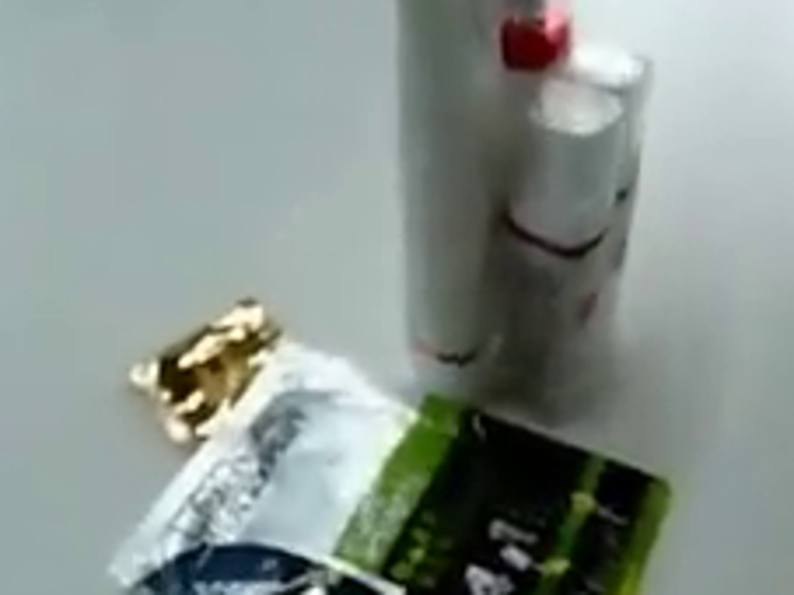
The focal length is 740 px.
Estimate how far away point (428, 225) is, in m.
0.21
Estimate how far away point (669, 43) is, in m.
0.48
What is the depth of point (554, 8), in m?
0.21
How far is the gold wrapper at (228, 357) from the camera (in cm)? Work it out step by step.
Actual size ~ 6.0 cm
Endpoints: (159, 408), (275, 323)
Size in pixels = sqrt((275 - 159)**2 + (408 - 323)**2) = 144 px
Depth = focal length * actual size / size in pixels = 740 * 6.0 / 144 = 30.8 cm
